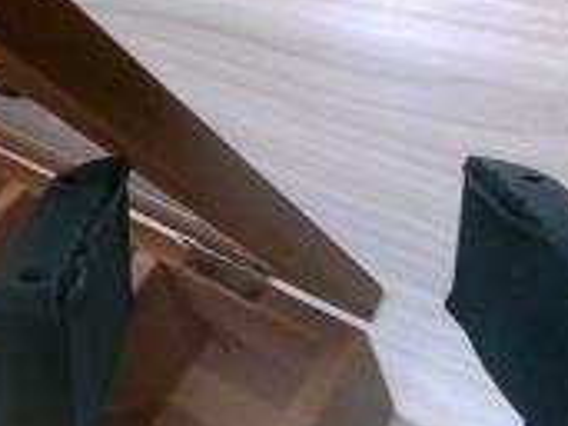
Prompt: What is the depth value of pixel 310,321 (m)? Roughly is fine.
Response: 0.18

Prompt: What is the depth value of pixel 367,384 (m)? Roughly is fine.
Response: 0.19

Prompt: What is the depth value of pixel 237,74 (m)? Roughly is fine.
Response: 0.32

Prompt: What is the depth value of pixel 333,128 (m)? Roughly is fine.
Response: 0.28

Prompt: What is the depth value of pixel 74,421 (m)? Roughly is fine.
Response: 0.07

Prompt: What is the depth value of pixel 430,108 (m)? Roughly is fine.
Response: 0.28

